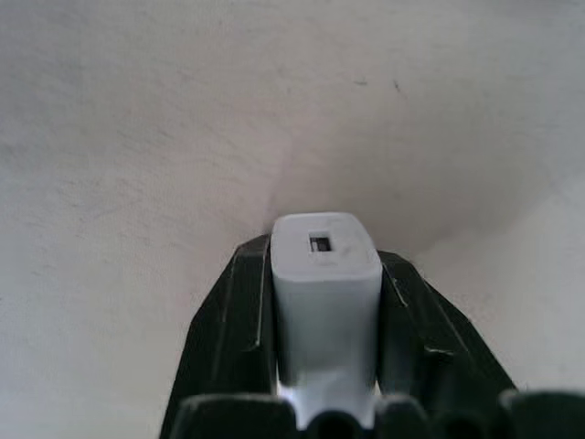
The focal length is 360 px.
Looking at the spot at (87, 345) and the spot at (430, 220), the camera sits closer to the spot at (430, 220).
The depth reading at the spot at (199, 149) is 9.1cm.
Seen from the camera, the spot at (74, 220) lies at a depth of 10.0cm.
